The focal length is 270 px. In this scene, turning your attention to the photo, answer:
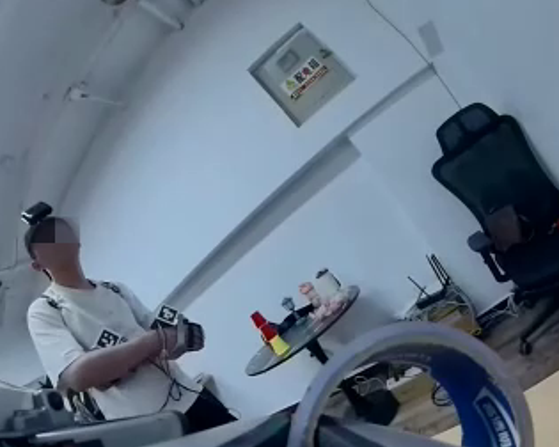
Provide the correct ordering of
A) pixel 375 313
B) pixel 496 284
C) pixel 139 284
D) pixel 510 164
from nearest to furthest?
pixel 510 164, pixel 496 284, pixel 375 313, pixel 139 284

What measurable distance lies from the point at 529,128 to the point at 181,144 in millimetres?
2211

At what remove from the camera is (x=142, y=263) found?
2250 millimetres

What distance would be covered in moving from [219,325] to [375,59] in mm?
2234

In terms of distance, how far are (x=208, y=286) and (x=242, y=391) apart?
1.010 meters

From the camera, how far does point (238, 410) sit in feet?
6.895

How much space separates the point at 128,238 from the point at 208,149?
1.130m

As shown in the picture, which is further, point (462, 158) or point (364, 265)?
point (364, 265)

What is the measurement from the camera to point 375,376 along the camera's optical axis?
1.653 m

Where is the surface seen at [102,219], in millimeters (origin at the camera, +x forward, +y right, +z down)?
(2423, -1743, -105)

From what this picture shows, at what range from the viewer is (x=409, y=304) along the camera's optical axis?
1500 millimetres

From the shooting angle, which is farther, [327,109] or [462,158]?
[327,109]

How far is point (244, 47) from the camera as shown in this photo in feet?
5.987

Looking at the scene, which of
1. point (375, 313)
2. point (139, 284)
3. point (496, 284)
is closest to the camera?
point (496, 284)

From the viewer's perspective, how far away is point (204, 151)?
1960 millimetres

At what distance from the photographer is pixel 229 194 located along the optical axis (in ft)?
6.234

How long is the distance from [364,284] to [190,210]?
4.559 feet

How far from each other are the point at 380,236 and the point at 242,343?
4.523ft

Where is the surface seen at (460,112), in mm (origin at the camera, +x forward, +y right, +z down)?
(1216, 919, -621)

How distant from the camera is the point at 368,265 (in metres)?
1.677

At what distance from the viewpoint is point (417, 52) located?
4.637ft

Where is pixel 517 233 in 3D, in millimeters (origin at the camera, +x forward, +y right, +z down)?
(1055, 1179, -9)
